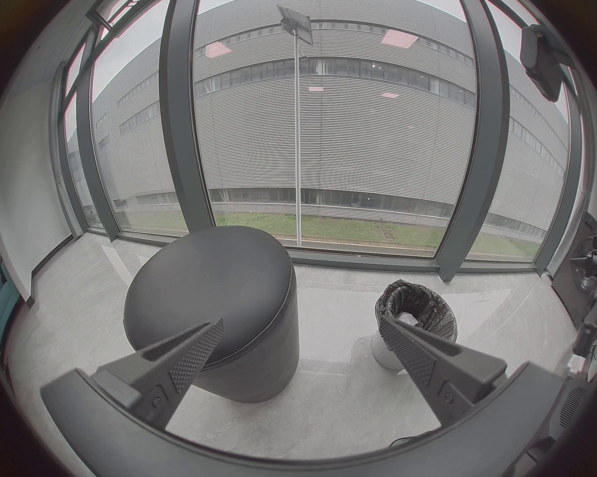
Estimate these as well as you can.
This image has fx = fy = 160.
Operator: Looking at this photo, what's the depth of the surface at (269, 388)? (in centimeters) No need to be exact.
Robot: around 28cm
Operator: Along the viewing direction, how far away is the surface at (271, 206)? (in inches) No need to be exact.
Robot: around 33in
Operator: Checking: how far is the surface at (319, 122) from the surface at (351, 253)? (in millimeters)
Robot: around 681mm
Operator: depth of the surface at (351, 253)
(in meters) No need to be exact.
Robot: around 0.90m
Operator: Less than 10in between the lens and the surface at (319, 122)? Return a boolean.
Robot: false
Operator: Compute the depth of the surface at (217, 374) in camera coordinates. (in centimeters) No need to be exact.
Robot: around 16cm
